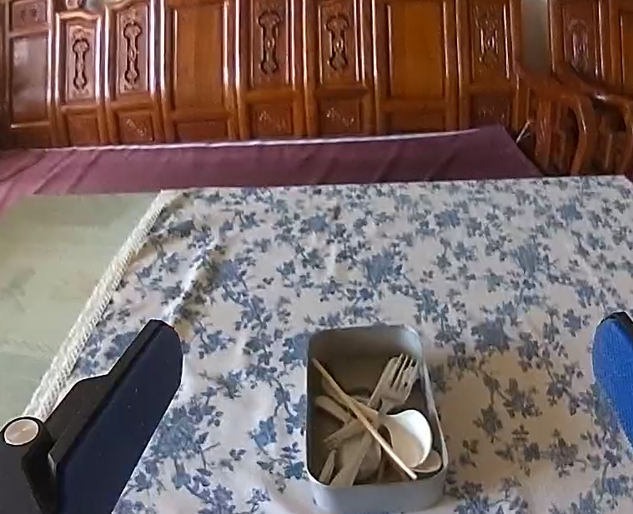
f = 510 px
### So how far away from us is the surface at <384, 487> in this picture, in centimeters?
39.8 cm

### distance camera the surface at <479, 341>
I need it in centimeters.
60.6 cm

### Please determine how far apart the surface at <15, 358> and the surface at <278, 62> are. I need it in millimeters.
1233 mm

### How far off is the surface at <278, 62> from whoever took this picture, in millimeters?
1542 mm

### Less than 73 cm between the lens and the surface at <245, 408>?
yep

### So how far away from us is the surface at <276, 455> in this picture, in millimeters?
492 mm

